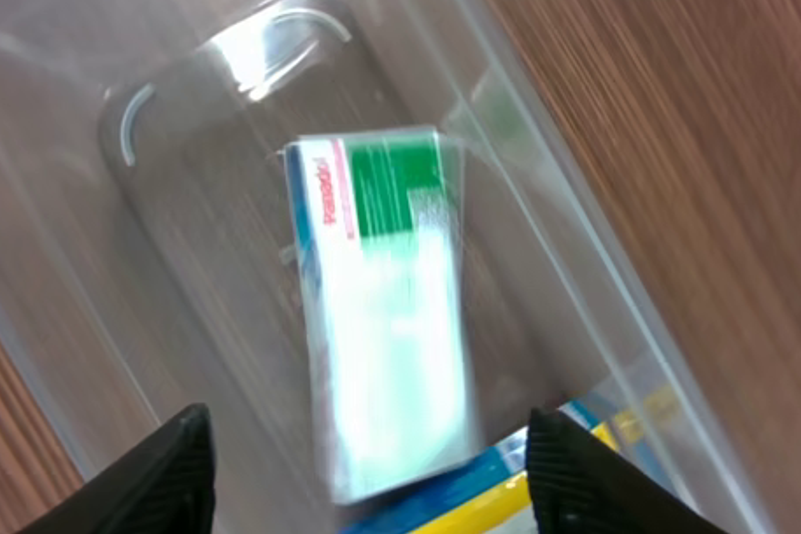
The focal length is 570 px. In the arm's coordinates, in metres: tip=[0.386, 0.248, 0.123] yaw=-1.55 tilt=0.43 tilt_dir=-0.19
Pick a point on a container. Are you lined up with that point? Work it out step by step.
Container: pixel (14, 18)
Spot straight below the gripper: (358, 324)
Gap right in the image ≈ -0.135 m
Gap up in the image ≈ 0.116 m
Image right, in the arm's axes = (cos(yaw), sin(yaw)) = (cos(-1.55), sin(-1.55)) = (0.021, -1.000)
Image up, in the arm's axes = (-sin(yaw), cos(yaw)) = (1.000, 0.021)
Move = gap right × image right + gap up × image up = -0.135 × (0.021, -1.000) + 0.116 × (1.000, 0.021) = (0.113, 0.137) m
Goal = tip + move = (0.386, 0.248) + (0.113, 0.137) = (0.499, 0.385) m
Distance to move = √(0.113² + 0.137²) = 0.178 m
Lined up (within 0.02 m)? 0.178 ≥ 0.02, so no
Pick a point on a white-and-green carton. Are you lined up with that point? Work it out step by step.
White-and-green carton: pixel (374, 179)
Spot straight below the gripper: (358, 324)
Gap right in the image ≈ 0.006 m
Gap up in the image ≈ 0.051 m
Image right, in the arm's axes = (cos(yaw), sin(yaw)) = (cos(-1.55), sin(-1.55)) = (0.021, -1.000)
Image up, in the arm's axes = (-sin(yaw), cos(yaw)) = (1.000, 0.021)
Move = gap right × image right + gap up × image up = 0.006 × (0.021, -1.000) + 0.051 × (1.000, 0.021) = (0.051, -0.005) m
Goal = tip + move = (0.386, 0.248) + (0.051, -0.005) = (0.437, 0.243) m
Distance to move = √(0.051² + (-0.005)²) = 0.051 m
Lined up (within 0.02 m)? 0.051 ≥ 0.02, so no
